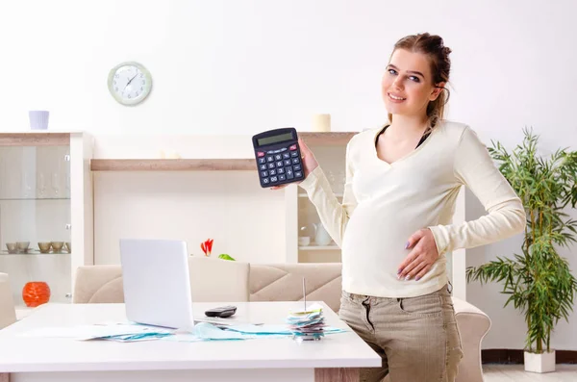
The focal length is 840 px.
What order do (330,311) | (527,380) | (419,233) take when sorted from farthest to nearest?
(527,380), (330,311), (419,233)

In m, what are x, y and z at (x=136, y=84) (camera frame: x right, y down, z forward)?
(-0.94, -0.66, 5.17)

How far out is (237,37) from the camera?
5207 millimetres

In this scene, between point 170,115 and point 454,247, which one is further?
point 170,115

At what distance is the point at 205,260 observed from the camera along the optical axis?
290cm

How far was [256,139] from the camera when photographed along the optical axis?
2025 mm

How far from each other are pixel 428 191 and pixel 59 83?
3825 mm

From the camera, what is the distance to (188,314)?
74.2 inches

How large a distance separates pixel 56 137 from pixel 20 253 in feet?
2.36

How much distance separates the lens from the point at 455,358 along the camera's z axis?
1838mm

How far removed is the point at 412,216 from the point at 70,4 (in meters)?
3.94

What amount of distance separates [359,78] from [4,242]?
2355 mm

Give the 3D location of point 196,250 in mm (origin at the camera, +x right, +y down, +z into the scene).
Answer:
(-570, 370, 5195)

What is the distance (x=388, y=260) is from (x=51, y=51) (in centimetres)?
390

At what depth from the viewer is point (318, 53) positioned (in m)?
5.23

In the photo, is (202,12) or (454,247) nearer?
(454,247)

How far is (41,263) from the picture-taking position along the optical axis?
191 inches

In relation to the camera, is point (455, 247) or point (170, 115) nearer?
point (455, 247)

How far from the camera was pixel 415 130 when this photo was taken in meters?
1.91

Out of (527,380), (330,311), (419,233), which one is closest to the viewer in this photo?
(419,233)

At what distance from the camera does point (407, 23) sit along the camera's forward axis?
5.22 meters

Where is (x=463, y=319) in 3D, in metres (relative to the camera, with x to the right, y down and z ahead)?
(0.65, 0.48, 3.13)

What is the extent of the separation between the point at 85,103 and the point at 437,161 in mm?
3742
